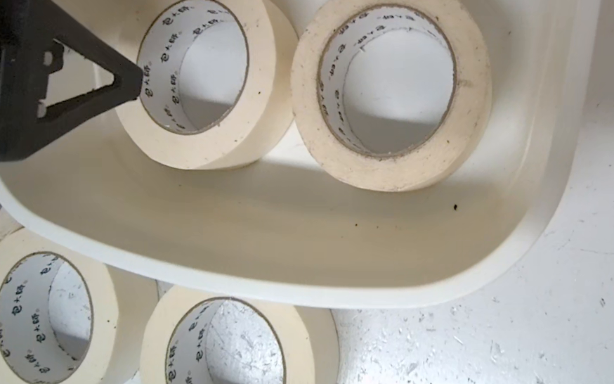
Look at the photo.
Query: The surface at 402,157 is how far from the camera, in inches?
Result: 10.0 inches.
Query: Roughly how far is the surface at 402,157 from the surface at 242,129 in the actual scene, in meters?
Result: 0.100 meters
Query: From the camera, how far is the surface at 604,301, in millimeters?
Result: I'd estimate 244 millimeters.
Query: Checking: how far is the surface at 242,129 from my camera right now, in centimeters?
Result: Roughly 29.3 centimeters.
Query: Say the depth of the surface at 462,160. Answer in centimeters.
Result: Approximately 25.0 centimeters.
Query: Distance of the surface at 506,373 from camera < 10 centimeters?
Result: No.
